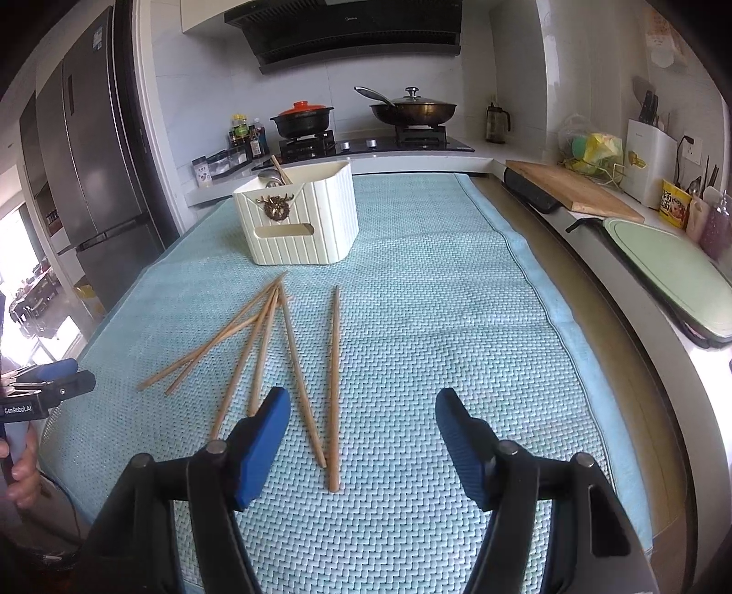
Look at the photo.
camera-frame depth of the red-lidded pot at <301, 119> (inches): 32.4
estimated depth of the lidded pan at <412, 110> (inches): 28.9
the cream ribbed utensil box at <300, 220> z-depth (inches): 14.0
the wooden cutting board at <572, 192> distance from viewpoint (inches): 14.6
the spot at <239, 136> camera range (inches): 39.8
